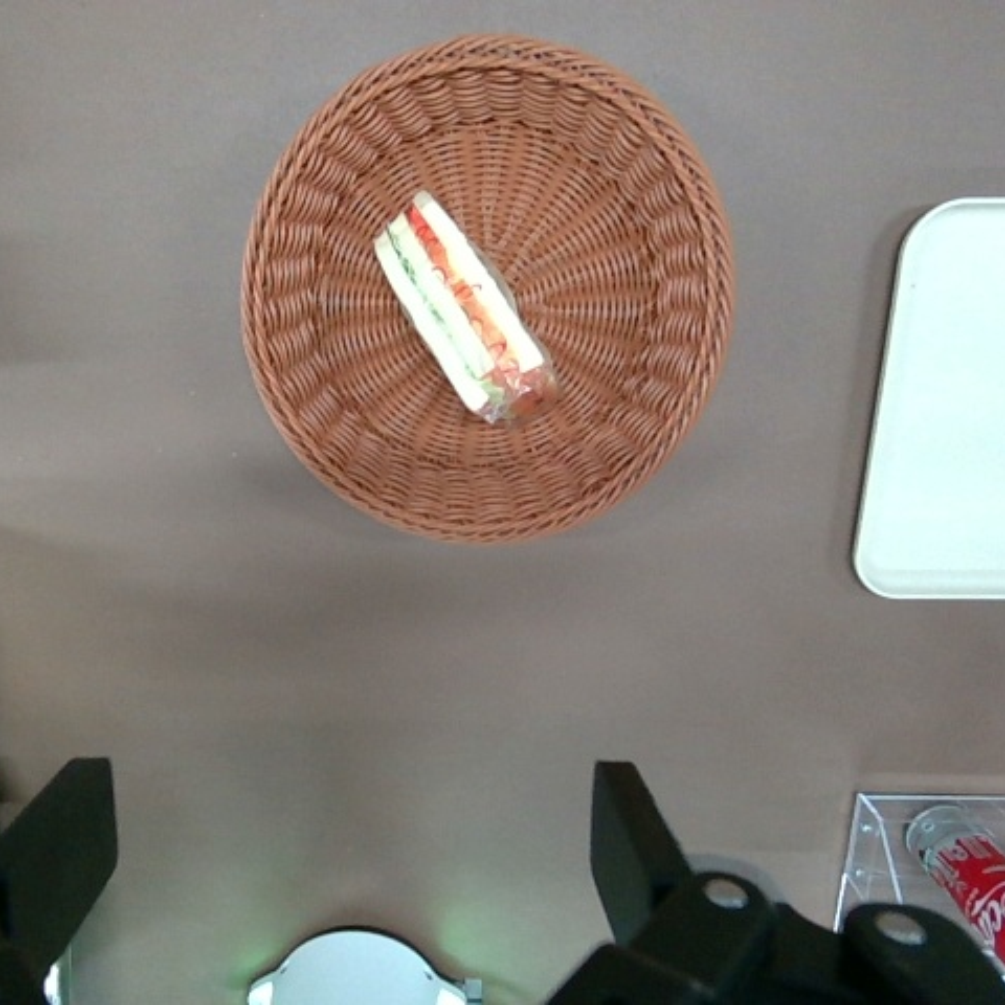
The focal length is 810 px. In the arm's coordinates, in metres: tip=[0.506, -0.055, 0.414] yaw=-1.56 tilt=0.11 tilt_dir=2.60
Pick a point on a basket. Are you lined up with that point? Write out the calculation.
Basket: pixel (555, 162)
Where the gripper would land: (433, 436)
Error right in the picture ≈ 0.076 m
Error up in the picture ≈ 0.172 m
Picture right, in the arm's axes = (cos(yaw), sin(yaw)) = (cos(-1.56), sin(-1.56)) = (0.011, -1.000)
Picture up, in the arm's axes = (-sin(yaw), cos(yaw)) = (1.000, 0.011)
Move = error right * picture right + error up * picture up = 0.076 * (0.011, -1.000) + 0.172 * (1.000, 0.011) = (0.173, -0.074) m
Goal = tip + move = (0.506, -0.055) + (0.173, -0.074) = (0.679, -0.129) m
Distance to move = sqrt(0.173^2 + (-0.074)^2) = 0.188 m
Lined up (within 0.02 m)? 0.188 >= 0.02, so no
